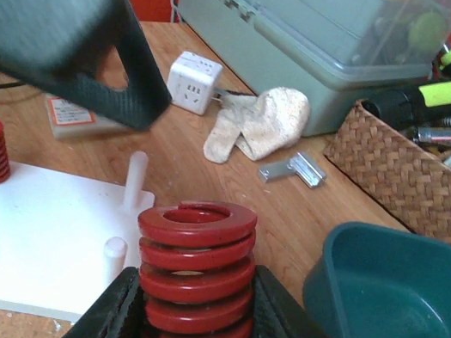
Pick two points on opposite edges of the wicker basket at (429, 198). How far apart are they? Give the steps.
True size: about 8.0 cm
Opposite edges: (390, 212), (431, 155)
Size in pixels = sqrt((431 - 390)^2 + (212 - 155)^2) = 70 px
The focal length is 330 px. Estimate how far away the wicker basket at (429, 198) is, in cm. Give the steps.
Depth = focal length * true size / size in pixels = 330 * 8.0 / 70 = 37.7 cm
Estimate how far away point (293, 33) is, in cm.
43.0
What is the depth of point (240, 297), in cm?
7.3
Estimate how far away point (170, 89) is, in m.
0.433
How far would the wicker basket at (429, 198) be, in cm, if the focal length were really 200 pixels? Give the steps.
Depth = focal length * true size / size in pixels = 200 * 8.0 / 70 = 22.9 cm
